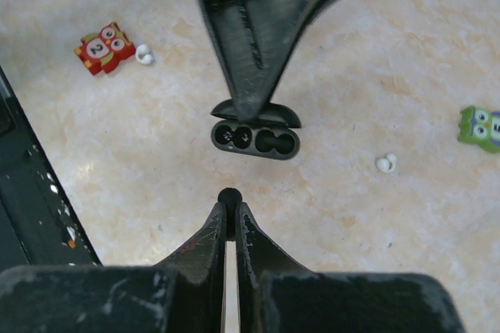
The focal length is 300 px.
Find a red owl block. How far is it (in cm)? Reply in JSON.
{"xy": [108, 47], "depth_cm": 40.5}
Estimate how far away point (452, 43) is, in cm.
45.0
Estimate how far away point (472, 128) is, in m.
0.396
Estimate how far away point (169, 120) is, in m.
0.401
